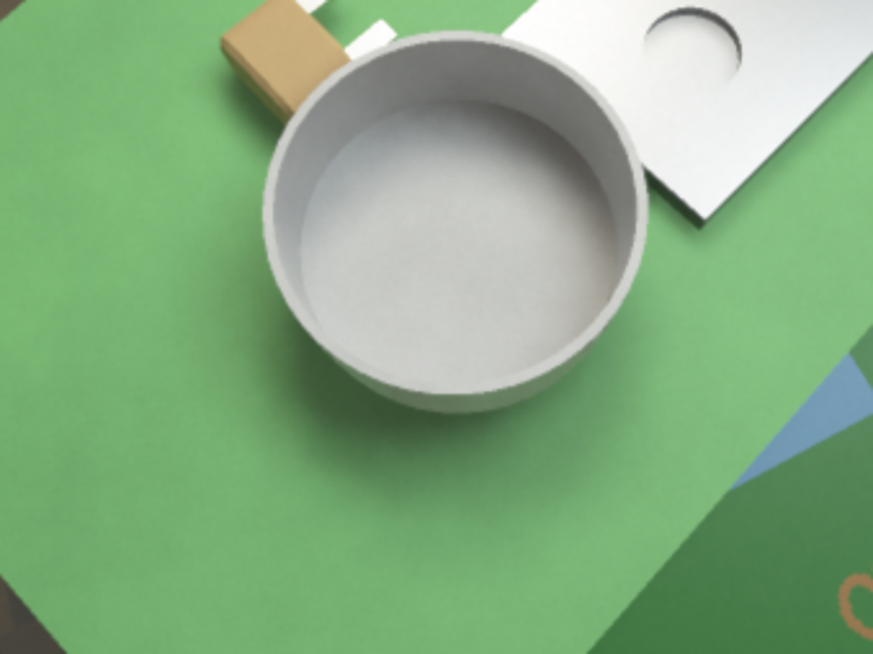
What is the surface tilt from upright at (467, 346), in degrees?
Around 90°
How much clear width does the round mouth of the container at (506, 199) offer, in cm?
Around 8.7 cm
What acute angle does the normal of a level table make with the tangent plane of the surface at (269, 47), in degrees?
Around 90°
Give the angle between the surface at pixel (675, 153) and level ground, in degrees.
Around 0°
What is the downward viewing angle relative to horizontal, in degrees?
Around 77°
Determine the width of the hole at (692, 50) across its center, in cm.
Around 2.7 cm
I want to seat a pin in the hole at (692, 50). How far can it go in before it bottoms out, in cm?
Around 0.5 cm
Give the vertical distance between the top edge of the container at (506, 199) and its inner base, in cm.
Around 3.3 cm
